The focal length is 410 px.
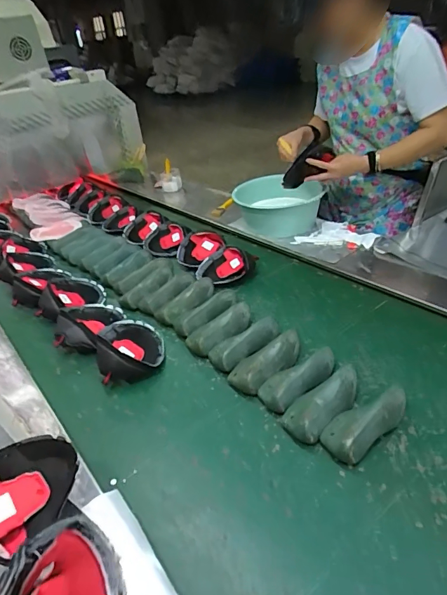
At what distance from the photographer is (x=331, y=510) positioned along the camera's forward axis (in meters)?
0.614

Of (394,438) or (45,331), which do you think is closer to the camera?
(394,438)

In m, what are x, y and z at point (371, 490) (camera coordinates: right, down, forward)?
(0.228, 0.298, 0.630)

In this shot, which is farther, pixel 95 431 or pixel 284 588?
pixel 95 431

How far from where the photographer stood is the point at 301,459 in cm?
68.8

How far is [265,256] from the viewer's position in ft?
4.404

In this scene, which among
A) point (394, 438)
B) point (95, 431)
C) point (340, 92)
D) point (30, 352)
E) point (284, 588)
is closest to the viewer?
point (284, 588)

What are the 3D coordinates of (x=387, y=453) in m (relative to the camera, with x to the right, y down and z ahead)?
(0.274, 0.260, 0.681)

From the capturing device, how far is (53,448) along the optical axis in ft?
2.025

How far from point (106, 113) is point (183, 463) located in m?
1.852

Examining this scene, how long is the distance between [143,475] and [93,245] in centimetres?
93.1

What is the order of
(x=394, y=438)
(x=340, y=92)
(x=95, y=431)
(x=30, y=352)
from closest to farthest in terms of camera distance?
(x=394, y=438) → (x=95, y=431) → (x=30, y=352) → (x=340, y=92)

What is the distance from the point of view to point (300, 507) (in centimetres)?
62.7

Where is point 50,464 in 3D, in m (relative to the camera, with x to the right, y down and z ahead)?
(-0.260, 0.251, 0.612)

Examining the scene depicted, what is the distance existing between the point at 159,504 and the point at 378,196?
1.168 m

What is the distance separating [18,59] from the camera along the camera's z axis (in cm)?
233.6

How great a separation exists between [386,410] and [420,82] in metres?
0.972

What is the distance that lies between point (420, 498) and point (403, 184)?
3.442 ft

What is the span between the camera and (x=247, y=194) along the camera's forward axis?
62.07 inches

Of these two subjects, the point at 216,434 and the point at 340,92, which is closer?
the point at 216,434

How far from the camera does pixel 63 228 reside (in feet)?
5.184

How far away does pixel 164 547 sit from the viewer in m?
0.596

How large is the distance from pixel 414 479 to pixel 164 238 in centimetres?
108.5
